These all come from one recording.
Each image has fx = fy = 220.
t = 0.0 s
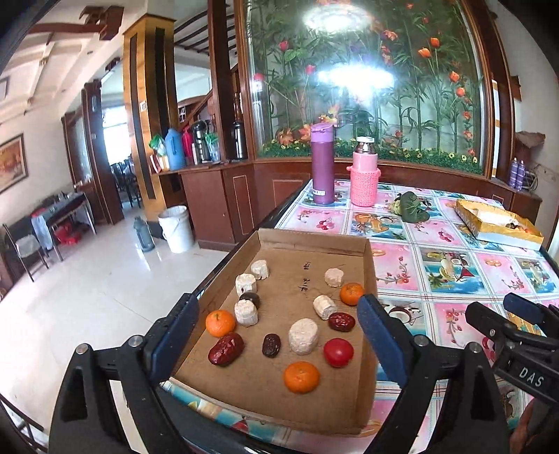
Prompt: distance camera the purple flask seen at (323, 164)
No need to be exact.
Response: 545 millimeters.

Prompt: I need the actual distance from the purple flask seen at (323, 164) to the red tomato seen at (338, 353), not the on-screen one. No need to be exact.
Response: 477 millimeters.

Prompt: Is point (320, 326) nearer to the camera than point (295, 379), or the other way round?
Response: Point (295, 379).

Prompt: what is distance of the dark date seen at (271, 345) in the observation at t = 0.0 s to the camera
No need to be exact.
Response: 208 millimeters.

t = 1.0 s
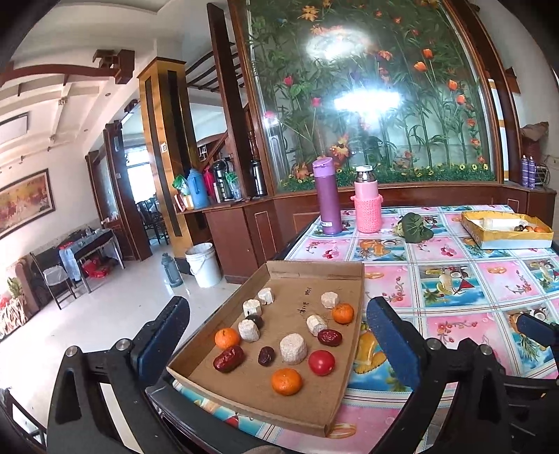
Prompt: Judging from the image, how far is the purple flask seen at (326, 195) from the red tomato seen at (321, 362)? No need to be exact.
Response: 479 millimeters.

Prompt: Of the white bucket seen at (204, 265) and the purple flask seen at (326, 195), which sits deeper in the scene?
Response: The white bucket.

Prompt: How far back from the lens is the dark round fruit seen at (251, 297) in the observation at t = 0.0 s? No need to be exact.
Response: 270 millimeters.

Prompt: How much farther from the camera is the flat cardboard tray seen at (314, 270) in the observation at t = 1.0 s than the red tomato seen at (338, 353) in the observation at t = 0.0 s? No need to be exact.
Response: 235 millimeters.

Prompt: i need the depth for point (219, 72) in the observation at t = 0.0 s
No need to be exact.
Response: 1269 millimeters.

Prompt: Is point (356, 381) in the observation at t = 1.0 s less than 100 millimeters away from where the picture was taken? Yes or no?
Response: No.

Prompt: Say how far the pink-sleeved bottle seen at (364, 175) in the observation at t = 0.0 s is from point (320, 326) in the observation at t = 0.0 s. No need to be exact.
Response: 414 millimeters.

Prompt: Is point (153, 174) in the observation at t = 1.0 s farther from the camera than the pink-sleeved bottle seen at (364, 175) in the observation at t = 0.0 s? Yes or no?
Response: Yes.

